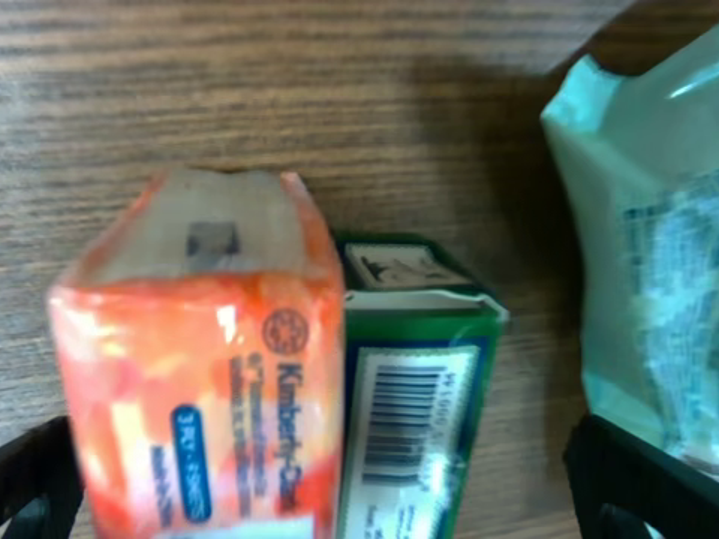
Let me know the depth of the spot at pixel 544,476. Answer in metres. 0.14 metres
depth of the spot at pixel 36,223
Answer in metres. 0.08 metres
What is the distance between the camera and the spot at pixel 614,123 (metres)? 0.09 metres
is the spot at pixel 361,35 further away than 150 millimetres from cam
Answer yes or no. no
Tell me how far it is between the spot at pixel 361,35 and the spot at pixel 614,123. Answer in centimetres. 5 centimetres
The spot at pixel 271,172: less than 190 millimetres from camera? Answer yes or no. yes
